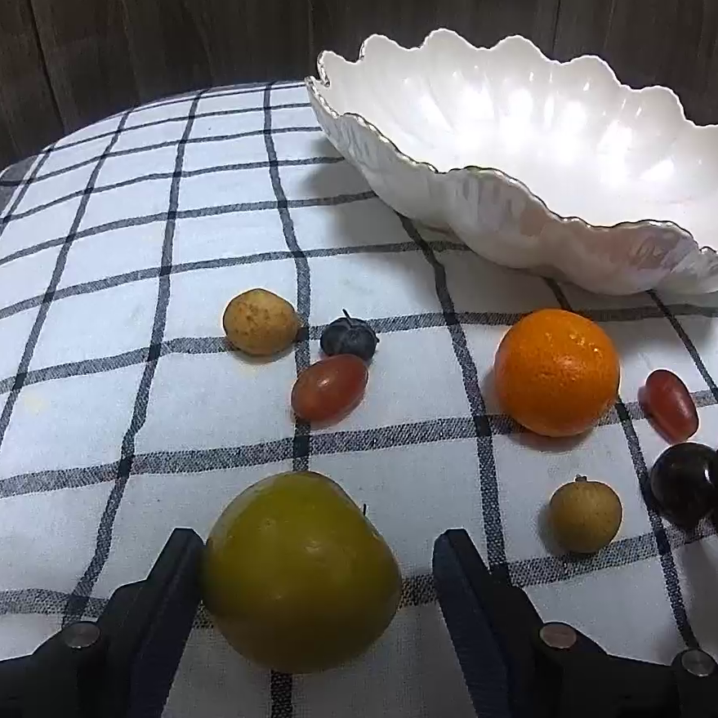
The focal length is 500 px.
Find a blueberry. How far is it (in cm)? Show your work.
Position in the image: (350, 338)
Opposite edges: (321, 332), (377, 343)
Size in pixels = sqrt((377 - 321)^2 + (343 - 332)^2) = 57 px
True size ≈ 2.1 cm
Depth = focal length * true size / size in pixels = 500 * 2.1 / 57 = 18.4 cm
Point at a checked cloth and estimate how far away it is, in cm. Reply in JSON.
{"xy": [80, 346], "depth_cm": 19.5}
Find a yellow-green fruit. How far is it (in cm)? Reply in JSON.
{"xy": [301, 571], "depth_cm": 9.5}
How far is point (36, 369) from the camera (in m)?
0.188
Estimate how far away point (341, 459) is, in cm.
16.1
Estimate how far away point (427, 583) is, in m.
0.134
